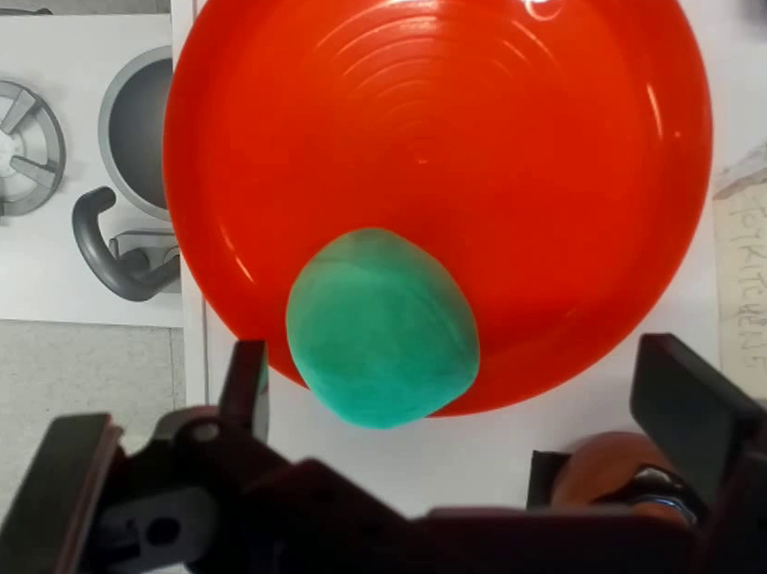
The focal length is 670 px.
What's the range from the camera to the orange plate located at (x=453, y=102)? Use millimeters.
238
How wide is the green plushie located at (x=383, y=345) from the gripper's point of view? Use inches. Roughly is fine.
2
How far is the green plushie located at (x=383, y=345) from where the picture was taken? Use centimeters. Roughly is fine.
20
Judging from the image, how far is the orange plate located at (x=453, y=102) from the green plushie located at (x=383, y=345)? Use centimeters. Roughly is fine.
10
